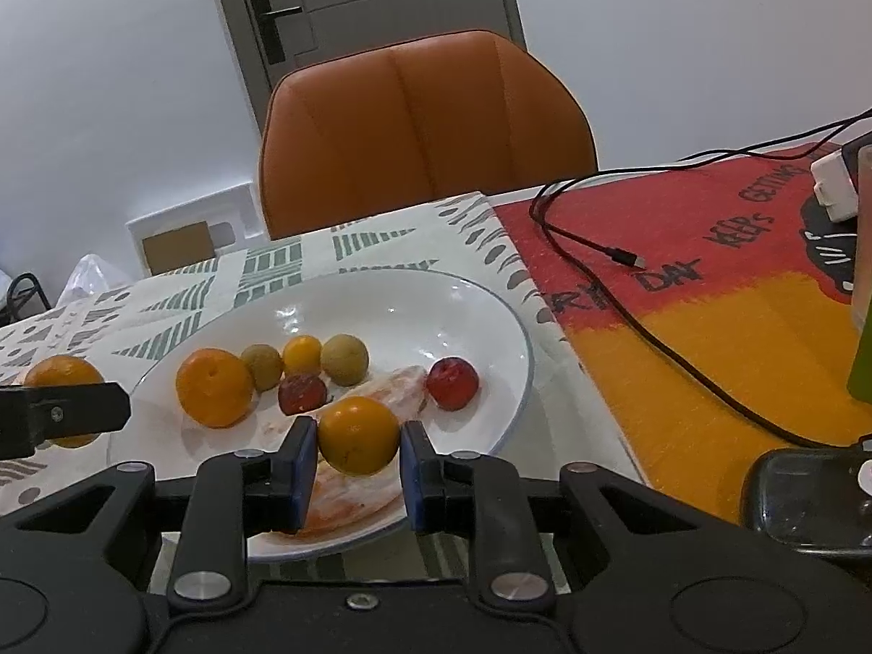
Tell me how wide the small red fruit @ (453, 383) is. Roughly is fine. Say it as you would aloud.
Twenty-three millimetres
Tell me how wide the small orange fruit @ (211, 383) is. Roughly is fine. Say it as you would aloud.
Forty-three millimetres
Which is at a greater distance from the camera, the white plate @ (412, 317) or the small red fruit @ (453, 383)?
The white plate
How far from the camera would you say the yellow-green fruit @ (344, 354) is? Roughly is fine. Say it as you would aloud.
Two hundred eighty millimetres
